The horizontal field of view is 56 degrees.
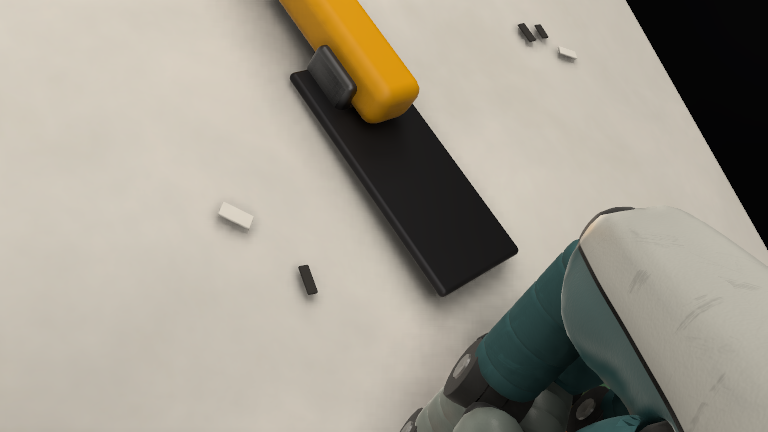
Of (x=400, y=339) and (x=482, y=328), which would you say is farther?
(x=482, y=328)

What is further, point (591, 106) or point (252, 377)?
point (591, 106)

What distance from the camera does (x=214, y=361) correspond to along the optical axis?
30.1cm

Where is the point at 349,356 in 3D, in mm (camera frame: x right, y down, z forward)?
(-16, 66, 335)

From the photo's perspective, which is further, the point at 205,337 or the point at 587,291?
the point at 205,337

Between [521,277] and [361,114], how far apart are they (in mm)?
134

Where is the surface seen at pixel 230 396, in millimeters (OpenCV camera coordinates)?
(-64, 75, 297)

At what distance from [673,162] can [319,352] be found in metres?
0.376

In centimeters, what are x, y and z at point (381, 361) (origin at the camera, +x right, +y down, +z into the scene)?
(-0.1, 7.0, 34.3)

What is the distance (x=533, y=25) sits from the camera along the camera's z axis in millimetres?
565

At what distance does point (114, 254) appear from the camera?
0.985 feet

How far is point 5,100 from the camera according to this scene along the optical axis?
308 millimetres

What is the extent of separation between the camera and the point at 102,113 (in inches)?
12.97

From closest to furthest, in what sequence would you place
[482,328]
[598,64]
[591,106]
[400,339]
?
[400,339]
[482,328]
[591,106]
[598,64]

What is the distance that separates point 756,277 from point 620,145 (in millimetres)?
462

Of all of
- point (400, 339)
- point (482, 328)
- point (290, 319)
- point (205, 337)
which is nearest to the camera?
point (205, 337)

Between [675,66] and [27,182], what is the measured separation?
2.800 ft

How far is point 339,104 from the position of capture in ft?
1.295

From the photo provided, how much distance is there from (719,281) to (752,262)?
0.039 ft

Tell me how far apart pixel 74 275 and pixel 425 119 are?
23.2cm

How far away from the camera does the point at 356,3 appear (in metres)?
0.407

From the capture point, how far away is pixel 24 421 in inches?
10.01

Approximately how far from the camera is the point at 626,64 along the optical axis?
2.013ft
